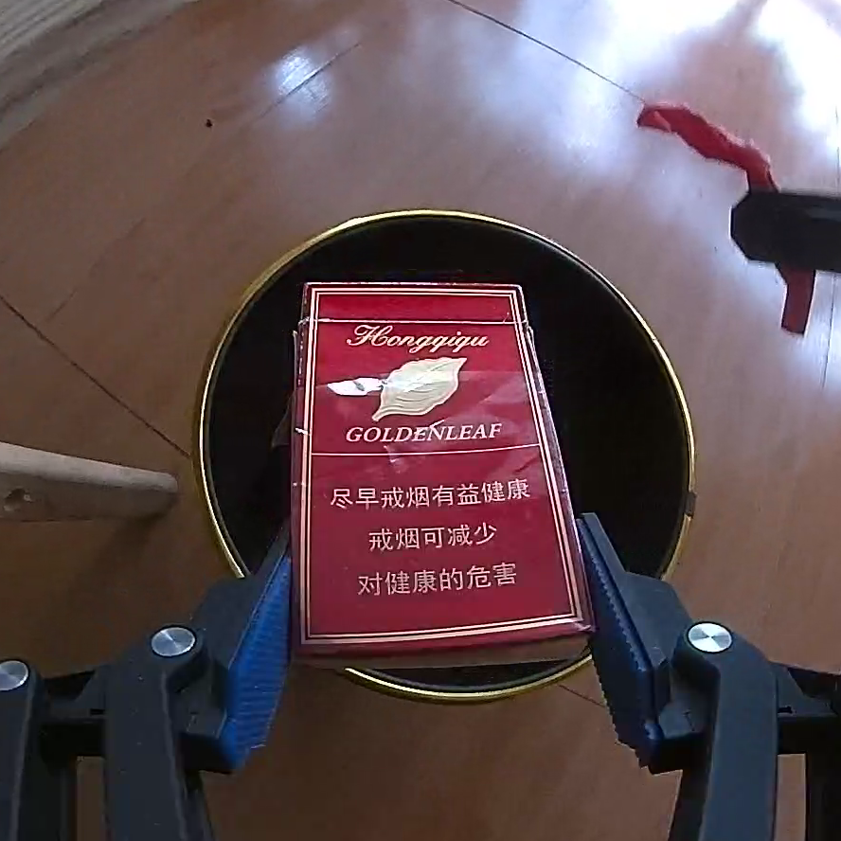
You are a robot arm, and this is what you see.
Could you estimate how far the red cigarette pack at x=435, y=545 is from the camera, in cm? About 10.6 cm from the camera.
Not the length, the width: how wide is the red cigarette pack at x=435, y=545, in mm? 55 mm wide.
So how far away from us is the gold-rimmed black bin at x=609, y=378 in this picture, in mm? 349 mm or so.
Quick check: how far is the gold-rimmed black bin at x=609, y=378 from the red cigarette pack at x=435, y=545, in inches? I get 10.5 in.
